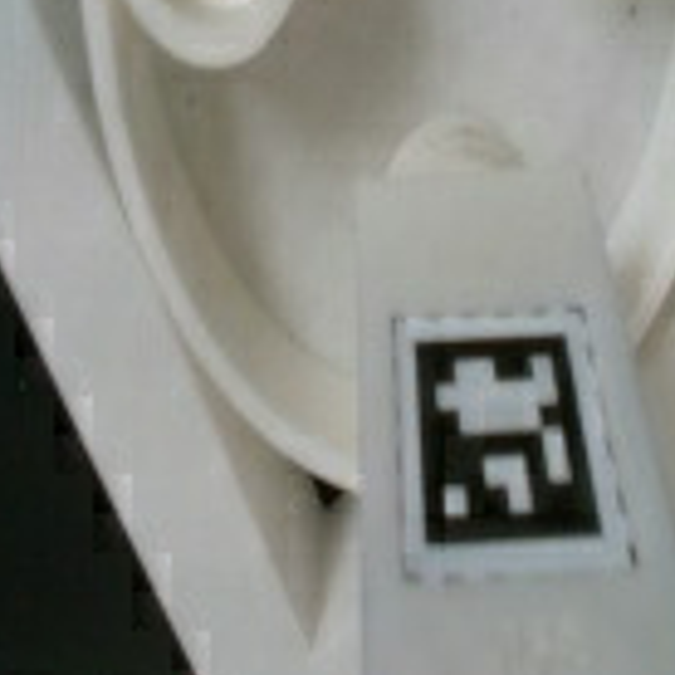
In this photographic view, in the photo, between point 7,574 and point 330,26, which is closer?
point 330,26

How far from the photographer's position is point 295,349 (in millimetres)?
152

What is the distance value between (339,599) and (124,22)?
0.07 meters

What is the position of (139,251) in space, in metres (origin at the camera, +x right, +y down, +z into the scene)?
(-0.033, -0.008, 0.134)

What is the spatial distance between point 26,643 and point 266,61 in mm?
100

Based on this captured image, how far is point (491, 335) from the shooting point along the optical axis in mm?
102

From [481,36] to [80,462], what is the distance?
0.332 feet

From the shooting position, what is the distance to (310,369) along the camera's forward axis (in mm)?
150

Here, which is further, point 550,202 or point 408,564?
point 550,202

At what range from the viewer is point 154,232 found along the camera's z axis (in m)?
0.13

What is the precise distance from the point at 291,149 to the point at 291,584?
0.154 ft

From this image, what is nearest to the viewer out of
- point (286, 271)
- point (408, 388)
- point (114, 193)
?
point (408, 388)

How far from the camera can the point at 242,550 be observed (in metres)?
0.14

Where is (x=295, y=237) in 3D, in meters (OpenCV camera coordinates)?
(-0.008, -0.011, 0.152)

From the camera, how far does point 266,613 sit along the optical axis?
0.15m

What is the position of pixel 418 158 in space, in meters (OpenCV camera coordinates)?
(0.015, -0.018, 0.140)

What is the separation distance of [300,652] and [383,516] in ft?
0.22

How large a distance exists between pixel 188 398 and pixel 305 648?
0.117 ft

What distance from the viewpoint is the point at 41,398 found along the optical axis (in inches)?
6.83

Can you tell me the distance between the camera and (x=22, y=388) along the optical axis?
17.3 centimetres

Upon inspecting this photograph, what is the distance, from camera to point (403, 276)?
108mm

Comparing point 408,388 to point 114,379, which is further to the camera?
point 114,379

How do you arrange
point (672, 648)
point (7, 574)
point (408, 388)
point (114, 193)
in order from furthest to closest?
point (7, 574) > point (114, 193) > point (408, 388) > point (672, 648)
